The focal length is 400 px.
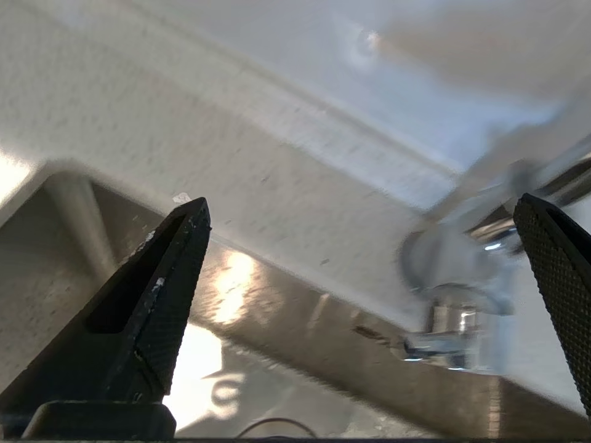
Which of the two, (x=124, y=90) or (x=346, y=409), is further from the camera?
(x=346, y=409)

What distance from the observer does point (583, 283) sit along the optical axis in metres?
0.08

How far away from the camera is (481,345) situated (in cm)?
30.1

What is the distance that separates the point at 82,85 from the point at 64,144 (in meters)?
0.05

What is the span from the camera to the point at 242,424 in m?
0.42

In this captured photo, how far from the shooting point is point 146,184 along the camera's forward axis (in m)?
0.28

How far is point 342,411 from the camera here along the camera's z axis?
0.44 metres

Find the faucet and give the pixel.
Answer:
[465, 290]

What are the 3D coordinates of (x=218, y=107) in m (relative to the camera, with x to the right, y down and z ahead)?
(-0.058, -0.086, 0.310)

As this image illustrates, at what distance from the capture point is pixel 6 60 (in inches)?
11.27

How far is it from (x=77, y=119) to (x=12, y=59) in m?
0.06

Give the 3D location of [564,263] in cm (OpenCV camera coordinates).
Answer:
(6.1, 1.0, 8.5)

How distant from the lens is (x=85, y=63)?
299 mm

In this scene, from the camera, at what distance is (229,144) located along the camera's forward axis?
1.002 ft

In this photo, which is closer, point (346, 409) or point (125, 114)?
point (125, 114)

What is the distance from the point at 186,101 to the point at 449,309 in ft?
0.84

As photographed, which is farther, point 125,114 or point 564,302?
point 125,114
